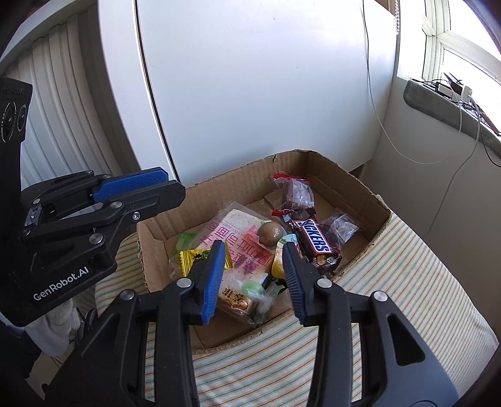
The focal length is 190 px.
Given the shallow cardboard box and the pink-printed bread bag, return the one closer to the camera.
The nearer to the camera, of the shallow cardboard box and the pink-printed bread bag, is the pink-printed bread bag.

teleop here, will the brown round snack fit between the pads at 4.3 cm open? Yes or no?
Yes

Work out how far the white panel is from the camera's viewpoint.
The white panel is at a depth of 21.9 cm.

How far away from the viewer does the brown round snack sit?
The distance from the camera to the brown round snack is 18.9 cm.

